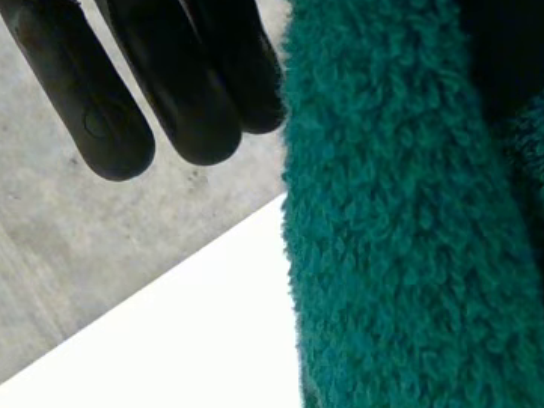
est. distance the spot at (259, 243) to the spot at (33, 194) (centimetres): 22.9
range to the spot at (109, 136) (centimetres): 12.4
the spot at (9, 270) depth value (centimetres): 57.3
